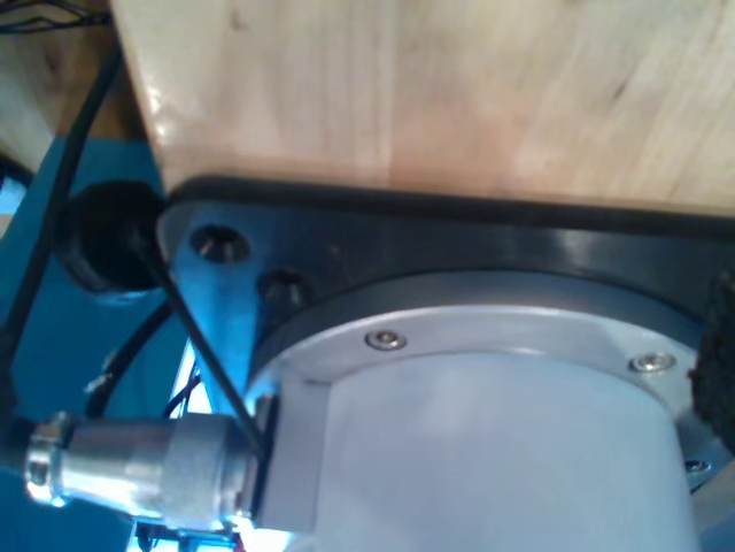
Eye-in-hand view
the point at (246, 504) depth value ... 5.4 inches
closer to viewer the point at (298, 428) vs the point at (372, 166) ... The point at (372, 166)
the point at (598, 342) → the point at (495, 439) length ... 1.0 inches
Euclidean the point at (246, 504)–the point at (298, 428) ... 0.7 inches
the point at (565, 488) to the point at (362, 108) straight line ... 2.9 inches
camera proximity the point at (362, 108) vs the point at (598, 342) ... The point at (362, 108)
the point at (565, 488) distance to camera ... 4.9 inches
